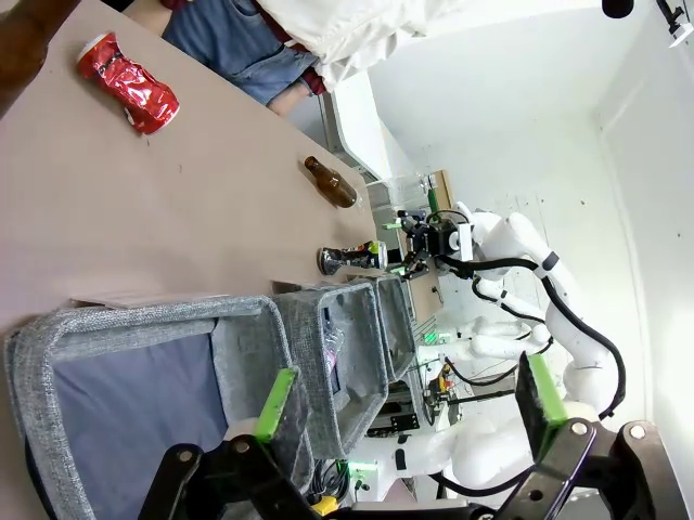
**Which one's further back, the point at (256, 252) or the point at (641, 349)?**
point at (641, 349)

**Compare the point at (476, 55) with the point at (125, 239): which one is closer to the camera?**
point at (125, 239)

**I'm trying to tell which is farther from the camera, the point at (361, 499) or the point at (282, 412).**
point at (361, 499)

